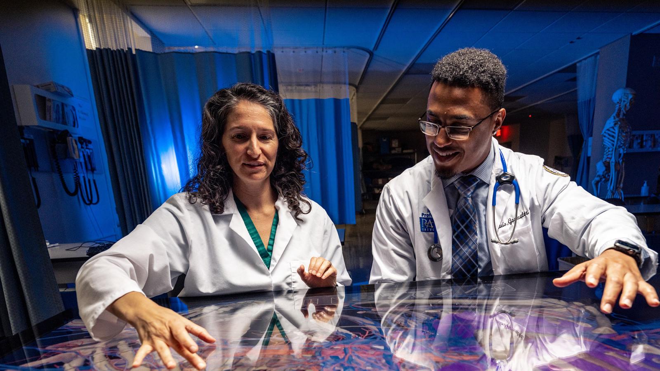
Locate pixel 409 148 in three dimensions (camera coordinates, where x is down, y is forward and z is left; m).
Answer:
(-1.14, 9.63, -2.45)

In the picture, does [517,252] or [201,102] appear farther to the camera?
[201,102]

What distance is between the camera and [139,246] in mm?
1027

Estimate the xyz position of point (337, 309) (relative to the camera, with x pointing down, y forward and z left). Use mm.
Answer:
(344, 863, -21)

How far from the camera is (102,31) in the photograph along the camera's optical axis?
2.88 meters

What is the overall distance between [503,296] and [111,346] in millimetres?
1011

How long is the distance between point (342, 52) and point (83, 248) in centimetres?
347

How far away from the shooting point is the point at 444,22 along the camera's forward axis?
3436mm

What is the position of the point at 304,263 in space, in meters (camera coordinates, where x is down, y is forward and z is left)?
(0.33, 1.32, 0.11)

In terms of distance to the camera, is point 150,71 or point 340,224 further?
point 340,224

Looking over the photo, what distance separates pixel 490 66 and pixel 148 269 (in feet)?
4.70

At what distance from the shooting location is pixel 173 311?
697 millimetres

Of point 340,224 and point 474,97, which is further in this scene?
point 340,224

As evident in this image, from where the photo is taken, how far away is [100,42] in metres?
2.87

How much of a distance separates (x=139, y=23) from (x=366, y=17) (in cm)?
230

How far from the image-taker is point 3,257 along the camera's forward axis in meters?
1.83

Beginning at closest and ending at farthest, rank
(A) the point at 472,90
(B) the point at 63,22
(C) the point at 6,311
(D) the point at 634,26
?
1. (A) the point at 472,90
2. (C) the point at 6,311
3. (B) the point at 63,22
4. (D) the point at 634,26

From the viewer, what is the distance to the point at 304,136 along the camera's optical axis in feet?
12.4

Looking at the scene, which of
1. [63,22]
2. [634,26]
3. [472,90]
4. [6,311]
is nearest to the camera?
[472,90]

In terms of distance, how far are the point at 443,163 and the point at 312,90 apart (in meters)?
2.90

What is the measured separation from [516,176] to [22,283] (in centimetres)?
280

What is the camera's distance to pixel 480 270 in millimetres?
1276

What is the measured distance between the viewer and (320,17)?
327 centimetres
